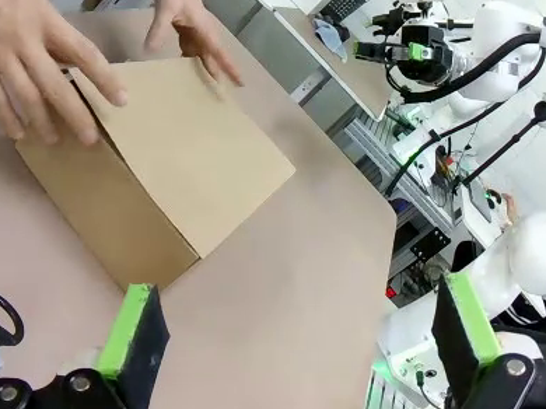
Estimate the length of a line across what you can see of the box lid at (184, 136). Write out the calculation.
Actual span ≈ 18.6 cm
Edge pixels: (124, 63), (249, 215)
Span in pixels = √((249 - 124)² + (215 - 63)²) = 197 px
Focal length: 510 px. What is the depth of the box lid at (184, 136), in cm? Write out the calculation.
Distance = focal length × actual span / span in pixels = 510 × 18.6 / 197 = 48.2 cm
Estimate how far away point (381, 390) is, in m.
0.78
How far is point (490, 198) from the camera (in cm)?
239.3
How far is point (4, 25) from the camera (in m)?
0.32
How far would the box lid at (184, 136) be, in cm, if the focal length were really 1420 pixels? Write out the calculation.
Distance = focal length × actual span / span in pixels = 1420 × 18.6 / 197 = 134.1 cm
